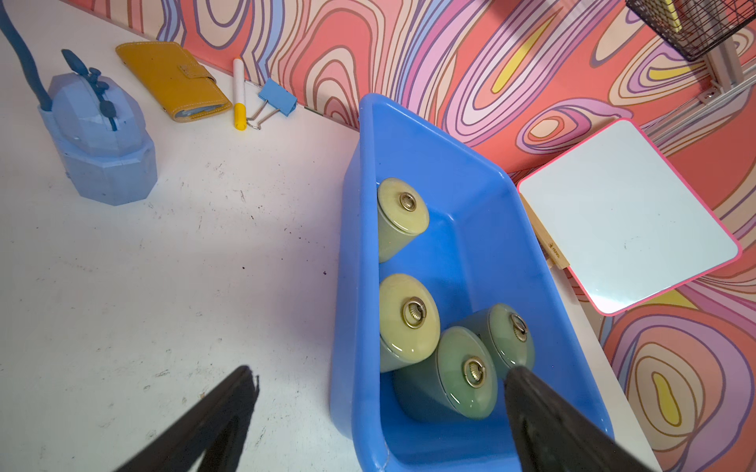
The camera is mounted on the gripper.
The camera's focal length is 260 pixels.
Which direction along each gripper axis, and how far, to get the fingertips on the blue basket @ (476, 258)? 0.177 m right, 0.168 m down, 0.346 m forward
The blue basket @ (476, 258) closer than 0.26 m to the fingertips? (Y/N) N
